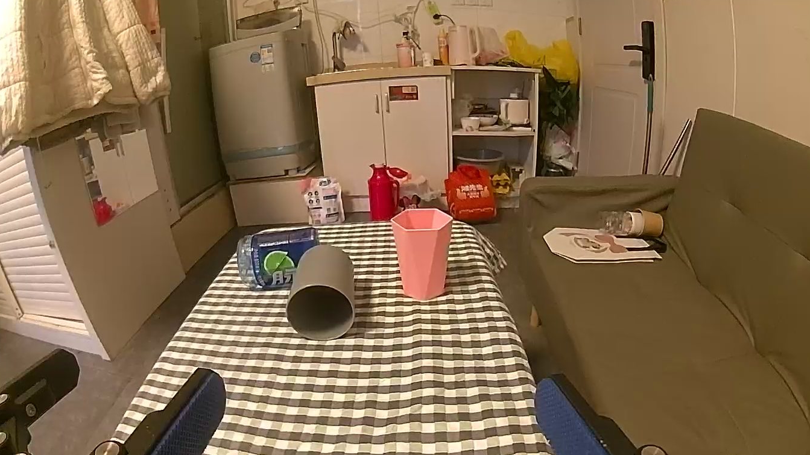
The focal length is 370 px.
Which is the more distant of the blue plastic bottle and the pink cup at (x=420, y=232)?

The blue plastic bottle.

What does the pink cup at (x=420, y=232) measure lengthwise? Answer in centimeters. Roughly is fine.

11cm.

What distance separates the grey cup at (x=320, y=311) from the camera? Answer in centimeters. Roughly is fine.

42cm.

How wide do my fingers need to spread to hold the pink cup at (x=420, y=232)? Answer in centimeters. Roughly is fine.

6cm.

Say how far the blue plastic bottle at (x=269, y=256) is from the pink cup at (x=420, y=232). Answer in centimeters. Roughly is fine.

20cm.

